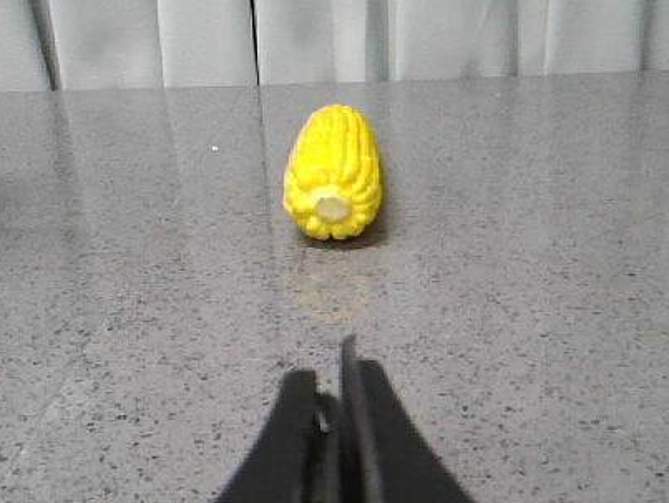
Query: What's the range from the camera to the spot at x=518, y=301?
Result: approximately 362 millimetres
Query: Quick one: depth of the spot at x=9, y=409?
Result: approximately 302 millimetres
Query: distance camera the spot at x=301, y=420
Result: approximately 96 millimetres
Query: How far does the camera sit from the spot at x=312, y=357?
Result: approximately 326 millimetres
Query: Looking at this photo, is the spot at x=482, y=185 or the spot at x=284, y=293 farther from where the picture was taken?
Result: the spot at x=482, y=185
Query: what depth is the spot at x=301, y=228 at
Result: approximately 418 millimetres
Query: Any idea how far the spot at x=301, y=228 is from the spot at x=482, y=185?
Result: approximately 136 millimetres
